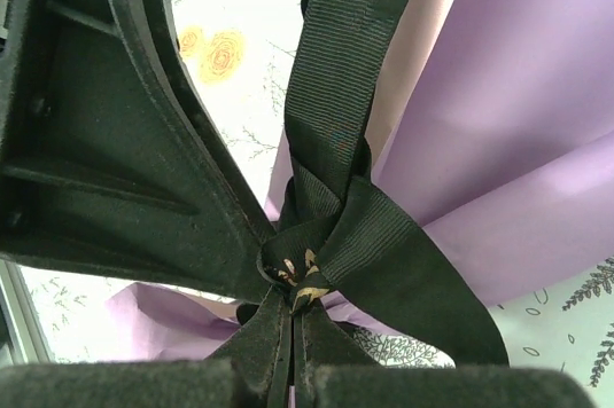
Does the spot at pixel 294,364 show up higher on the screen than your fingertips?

Nope.

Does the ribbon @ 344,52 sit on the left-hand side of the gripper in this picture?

nope

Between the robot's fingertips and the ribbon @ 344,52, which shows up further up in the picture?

In the picture, the ribbon @ 344,52 appears further up.

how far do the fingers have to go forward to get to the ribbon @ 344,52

That'd be 0.9 in.

